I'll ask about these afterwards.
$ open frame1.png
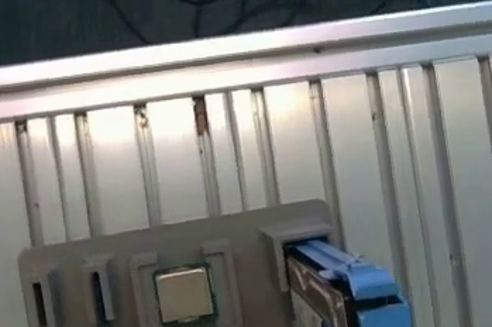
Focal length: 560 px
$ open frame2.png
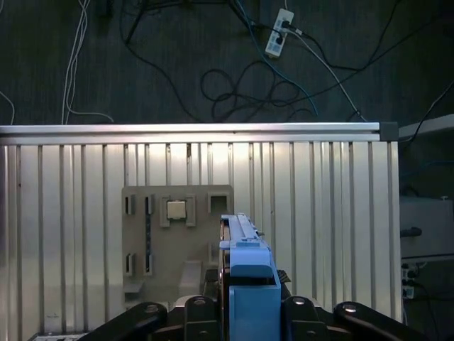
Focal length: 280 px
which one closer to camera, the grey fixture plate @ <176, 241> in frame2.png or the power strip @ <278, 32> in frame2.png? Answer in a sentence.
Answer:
The grey fixture plate is nearer the lens.
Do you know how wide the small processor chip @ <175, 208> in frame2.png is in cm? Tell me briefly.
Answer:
Something like 3.4 centimeters.
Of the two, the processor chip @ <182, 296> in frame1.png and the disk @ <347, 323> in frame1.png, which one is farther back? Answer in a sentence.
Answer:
The processor chip is more distant.
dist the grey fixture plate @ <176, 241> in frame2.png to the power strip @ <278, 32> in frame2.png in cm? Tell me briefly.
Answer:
Best guess: 123.6 centimeters.
